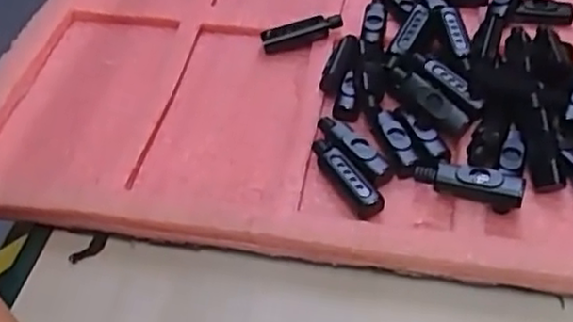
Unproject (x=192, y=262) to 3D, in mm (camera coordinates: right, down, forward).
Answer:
(-51, 55, 382)

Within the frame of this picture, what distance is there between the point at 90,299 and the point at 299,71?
0.194 metres

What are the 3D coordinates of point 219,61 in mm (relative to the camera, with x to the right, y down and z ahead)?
(-46, -68, 473)

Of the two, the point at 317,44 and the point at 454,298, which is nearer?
the point at 454,298

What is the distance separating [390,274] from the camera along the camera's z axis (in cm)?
36.6

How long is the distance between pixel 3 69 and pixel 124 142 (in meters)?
0.109

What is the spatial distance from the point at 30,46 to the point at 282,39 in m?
0.172

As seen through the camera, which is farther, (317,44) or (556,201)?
(317,44)

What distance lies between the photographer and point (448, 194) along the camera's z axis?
376 mm

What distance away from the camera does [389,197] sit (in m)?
0.386

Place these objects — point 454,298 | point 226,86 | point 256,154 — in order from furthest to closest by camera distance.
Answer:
point 226,86, point 256,154, point 454,298

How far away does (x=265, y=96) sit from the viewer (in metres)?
0.447

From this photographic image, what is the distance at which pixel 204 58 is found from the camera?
476 millimetres

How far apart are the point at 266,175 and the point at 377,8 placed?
0.154 m

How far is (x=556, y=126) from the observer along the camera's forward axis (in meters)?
0.390

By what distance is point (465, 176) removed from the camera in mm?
370

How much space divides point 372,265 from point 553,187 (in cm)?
10.8

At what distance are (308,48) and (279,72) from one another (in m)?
0.027

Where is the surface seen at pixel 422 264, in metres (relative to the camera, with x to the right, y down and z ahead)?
(0.067, 0.051, 0.351)

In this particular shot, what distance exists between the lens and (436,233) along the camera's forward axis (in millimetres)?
358

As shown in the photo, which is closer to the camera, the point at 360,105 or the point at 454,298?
the point at 454,298

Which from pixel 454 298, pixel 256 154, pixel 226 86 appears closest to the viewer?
pixel 454 298

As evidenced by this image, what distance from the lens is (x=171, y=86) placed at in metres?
0.447
